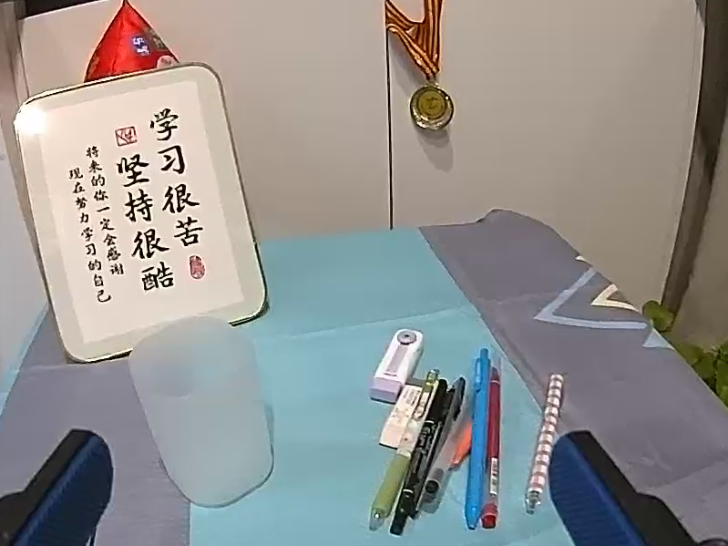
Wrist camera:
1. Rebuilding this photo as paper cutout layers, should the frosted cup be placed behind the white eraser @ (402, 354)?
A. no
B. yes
A.
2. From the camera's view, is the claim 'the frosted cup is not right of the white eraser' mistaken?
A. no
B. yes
A.
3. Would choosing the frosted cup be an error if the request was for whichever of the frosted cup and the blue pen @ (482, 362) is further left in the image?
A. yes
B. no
B.
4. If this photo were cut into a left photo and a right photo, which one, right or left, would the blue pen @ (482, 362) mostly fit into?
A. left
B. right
B.
